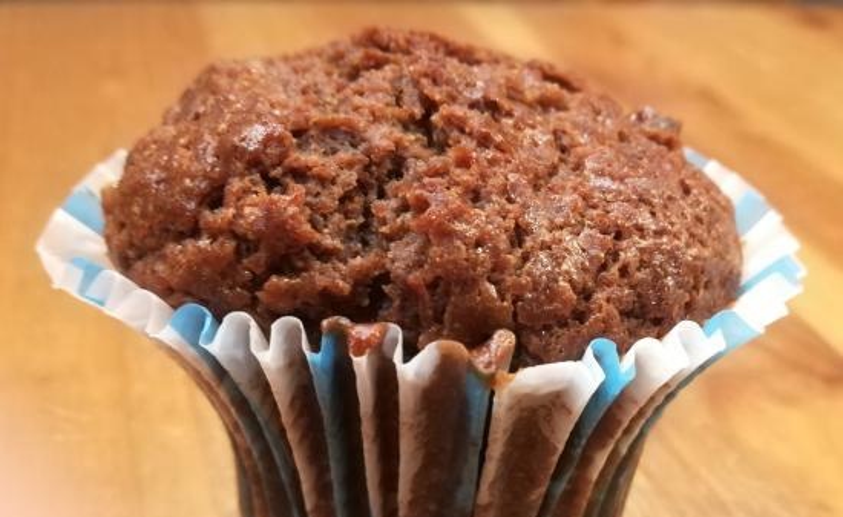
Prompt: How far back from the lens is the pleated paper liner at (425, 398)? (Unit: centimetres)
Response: Around 18.2 centimetres

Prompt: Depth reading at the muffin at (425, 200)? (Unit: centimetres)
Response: Around 18.3 centimetres

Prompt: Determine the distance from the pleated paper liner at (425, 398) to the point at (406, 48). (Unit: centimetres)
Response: Around 4.6 centimetres

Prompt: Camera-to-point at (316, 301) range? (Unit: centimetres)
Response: Around 18.1 centimetres

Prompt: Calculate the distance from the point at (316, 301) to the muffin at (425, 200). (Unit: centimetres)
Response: Around 1.5 centimetres

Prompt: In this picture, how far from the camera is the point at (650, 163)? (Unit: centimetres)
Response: Around 19.8 centimetres

